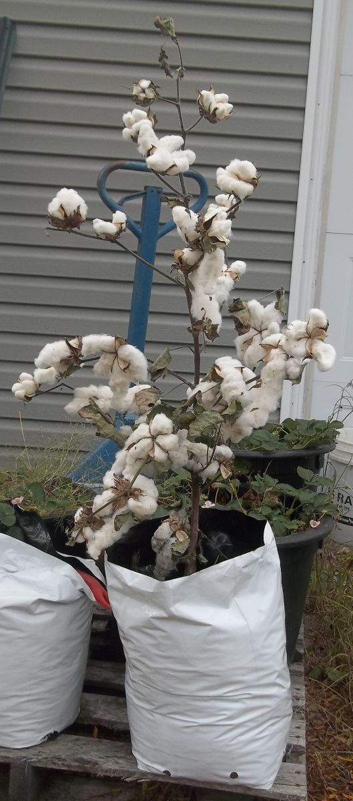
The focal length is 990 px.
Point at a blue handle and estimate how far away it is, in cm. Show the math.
Position in the image: (128, 197)
Edges: (97, 187), (205, 201)
Size in the image = sqrt((205 - 97)^2 + (201 - 187)^2) = 109 px
Actual size: about 24.9 cm
Depth = focal length * actual size / size in the image = 990 * 24.9 / 109 = 226.2 cm
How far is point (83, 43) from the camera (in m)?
2.74
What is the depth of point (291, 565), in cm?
199.9
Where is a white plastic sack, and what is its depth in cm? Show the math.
Position in the image: (207, 668)
Edges: (199, 572), (216, 781)
Size in the image = sqrt((216 - 199)^2 + (781 - 572)^2) = 210 px
Actual size: about 34.1 cm
Depth = focal length * actual size / size in the image = 990 * 34.1 / 210 = 160.8 cm
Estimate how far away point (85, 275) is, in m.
2.86
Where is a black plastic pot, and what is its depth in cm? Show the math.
Position in the image: (299, 575)
Edges: (289, 661), (324, 517)
Size in the image = sqrt((324 - 289)^2 + (661 - 517)^2) = 148 px
Actual size: about 30.4 cm
Depth = focal length * actual size / size in the image = 990 * 30.4 / 148 = 203.4 cm
